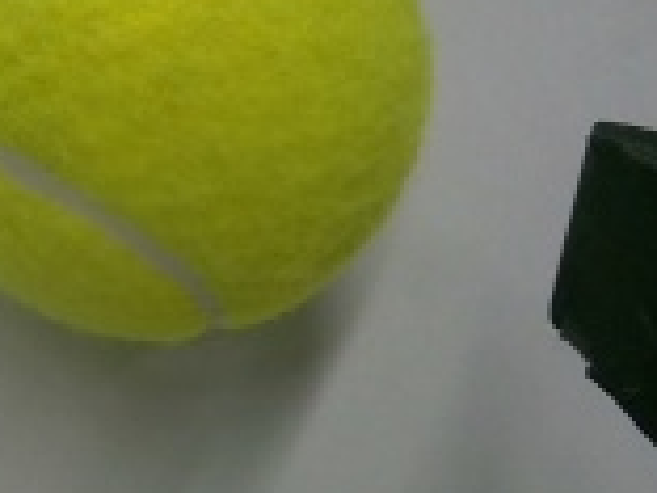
how far apart pixel (482, 368) and the ball at (170, 69)
Give it in centimetres. A rough figure will do. around 8 centimetres
Work out which of the ball at (170, 69) and pixel (482, 368) is closer to the camera. the ball at (170, 69)
i need the depth for pixel (191, 398)
Give it in centimetres. A rough figure will do. around 13 centimetres
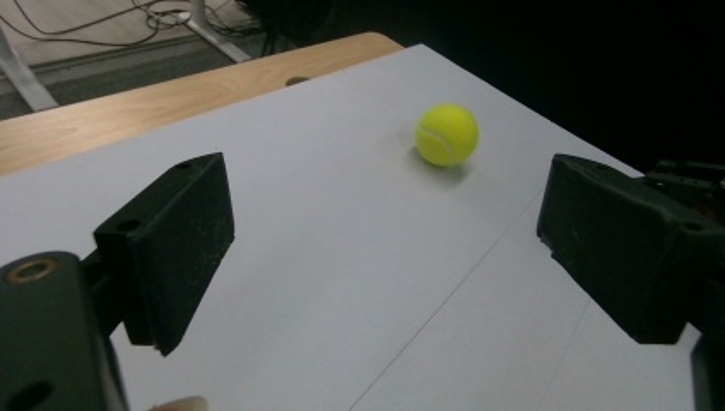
how far apart the ball at (445, 134) and pixel (375, 113)
Give it in centimetres. A rough figure will do. around 12 centimetres
Work out which of pixel (265, 324) and the ball at (445, 134) is closer to the camera. pixel (265, 324)
i need the depth for pixel (606, 362)
Give it in centimetres. A rough figure will do. around 29 centimetres
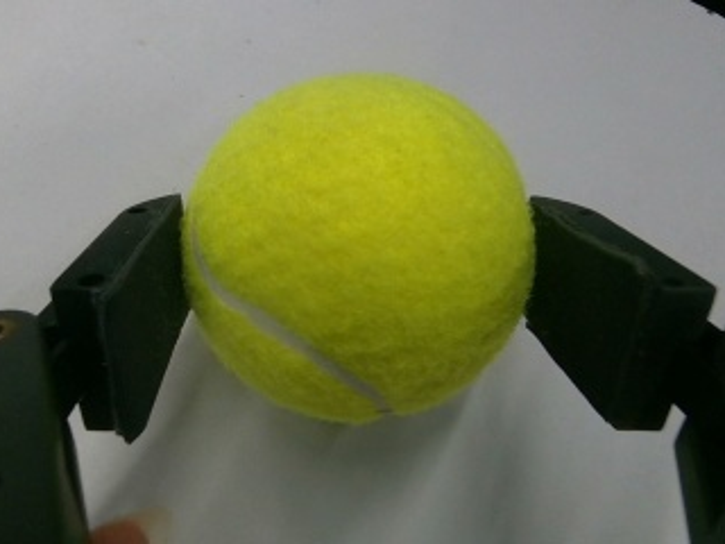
how far apart the fuzzy yellow-green tennis ball at (361, 245) and pixel (16, 182)
Give it in centimetres. A rough figure will do. around 11 centimetres
Work out which of pixel (16, 182) and the fuzzy yellow-green tennis ball at (361, 245) is closer to the camera. the fuzzy yellow-green tennis ball at (361, 245)
i need the depth for pixel (137, 134)
Give it in centimetres. A rough figure will do. around 14 centimetres
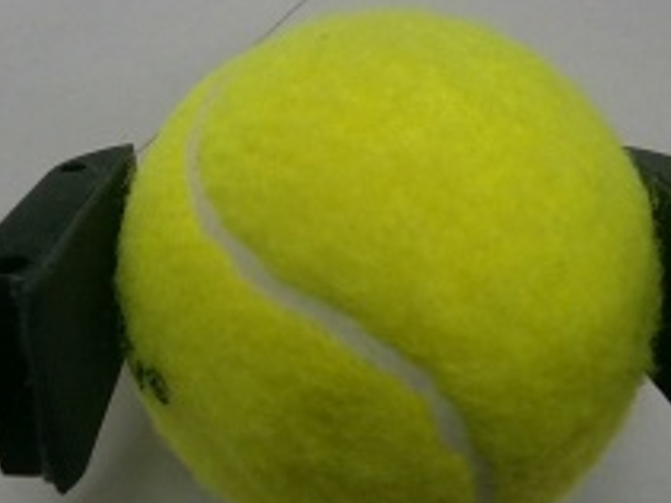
how far apart the yellow tennis ball at (392, 272) and pixel (186, 342)
Give it in centimetres. A rough figure will do. around 2 centimetres
i need the depth for the yellow tennis ball at (392, 272)
Give it in centimetres. A rough figure will do. around 5 centimetres
